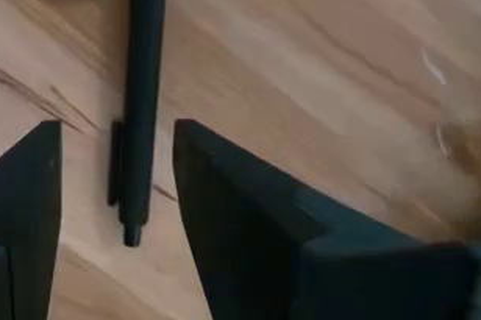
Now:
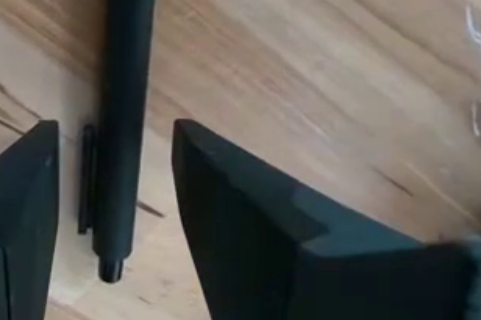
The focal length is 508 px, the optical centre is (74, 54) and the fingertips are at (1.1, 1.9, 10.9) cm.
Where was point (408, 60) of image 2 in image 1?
[374, 86]
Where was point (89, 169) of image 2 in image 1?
[117, 155]
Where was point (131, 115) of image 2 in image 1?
[146, 115]
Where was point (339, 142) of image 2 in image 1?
[322, 151]
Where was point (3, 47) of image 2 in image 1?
[57, 60]
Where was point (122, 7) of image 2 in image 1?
[141, 36]
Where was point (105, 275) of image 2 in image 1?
[128, 243]
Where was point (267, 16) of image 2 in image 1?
[257, 48]
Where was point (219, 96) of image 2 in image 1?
[219, 107]
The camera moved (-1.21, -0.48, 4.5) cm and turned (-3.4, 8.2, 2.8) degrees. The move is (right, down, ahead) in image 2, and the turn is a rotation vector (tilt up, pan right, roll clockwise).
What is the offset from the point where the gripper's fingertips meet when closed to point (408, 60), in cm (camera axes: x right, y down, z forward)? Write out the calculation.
In image 1: (374, 86)
Lens distortion: small
With the camera's turn undone = (374, 86) rotated by (3.4, -8.2, -2.8) degrees = (283, 43)
Parallax in x = 283 − 408 = -125 px
Pixels from centre = 283 − 74 = 209 px
Depth = (focal length × move right − pixels from centre × move ahead) / parallax = (508 × (-1.21) − 209 × 4.5) / (-125) = (-614.68 − 940.5) / (-125) = -1555.18 / (-125) = 12.4 cm
Right of the camera = (x − centre x) × depth / focal length = (408 − 74) × 12.4 / 508 = 8.2 cm
Down from the camera = (y − centre y) × depth / focal length = (60 − 54) × 12.4 / 508 = 0.1 cm
Offset = (right, down, depth) − fingertips = (8.2, 0.1, 12.4) − (1.1, 1.9, 10.9) = (7.1, -1.8, 1.5) cm
Would closing now pinch that exact spot? no
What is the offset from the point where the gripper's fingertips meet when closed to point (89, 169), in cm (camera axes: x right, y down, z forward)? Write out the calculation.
In image 1: (117, 155)
Lens distortion: small
With the camera's turn undone = (117, 155) rotated by (3.4, -8.2, -2.8) degrees = (48, 123)
Parallax in y = 123 − 169 = -46 px
Pixels from centre = 123 − 54 = 69 px
Depth = (focal length × move down − pixels from centre × move ahead) / parallax = (508 × (-0.48) − 69 × 4.5) / (-46) = (-243.84 − 310.5) / (-46) = -554.34 / (-46) = 12.1 cm
Right of the camera = (x − centre x) × depth / focal length = (89 − 74) × 12.1 / 508 = 0.4 cm
Down from the camera = (y − centre y) × depth / focal length = (169 − 54) × 12.1 / 508 = 2.7 cm
Offset = (right, down, depth) − fingertips = (0.4, 2.7, 12.1) − (1.1, 1.9, 10.9) = (-0.7, 0.8, 1.2) cm
Would closing now pinch that exact spot? maybe
